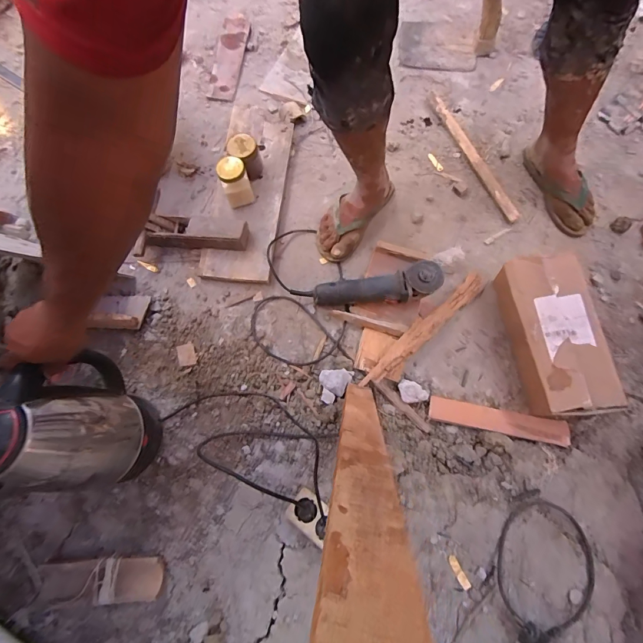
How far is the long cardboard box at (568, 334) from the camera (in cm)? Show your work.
Edge pixels: (532, 256), (581, 415)
True size ≈ 34.6 cm
Size in the image = √((581 − 532)² + (415 − 256)²) = 166 px
Focal length ≈ 360 px
Distance = focal length × true size / size in the image = 360 × 34.6 / 166 = 75.0 cm
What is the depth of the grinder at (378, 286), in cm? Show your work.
Edge pixels: (314, 304), (444, 273)
True size ≈ 29.4 cm
Size in the image = √((444 − 314)² + (304 − 273)²) = 134 px
Distance = focal length × true size / size in the image = 360 × 29.4 / 134 = 79.0 cm
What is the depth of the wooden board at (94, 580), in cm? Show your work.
Edge pixels: (41, 582), (163, 580)
True size ≈ 19.7 cm
Size in the image = √((163 − 41)² + (582 − 580)²) = 122 px
Distance = focal length × true size / size in the image = 360 × 19.7 / 122 = 58.1 cm
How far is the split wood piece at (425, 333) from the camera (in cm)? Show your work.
Edge pixels: (360, 386), (482, 276)
True size ≈ 36.7 cm
Size in the image = √((482 − 360)² + (386 − 276)²) = 164 px
Distance = focal length × true size / size in the image = 360 × 36.7 / 164 = 80.6 cm
